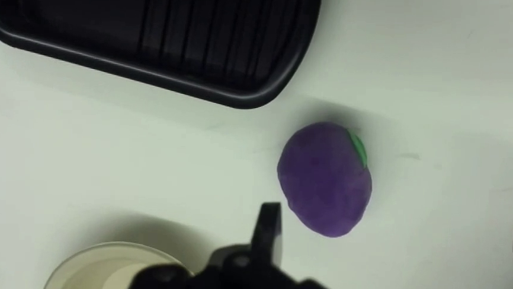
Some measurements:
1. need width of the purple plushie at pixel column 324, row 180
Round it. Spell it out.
six centimetres
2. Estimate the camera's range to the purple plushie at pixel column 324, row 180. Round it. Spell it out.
thirty centimetres
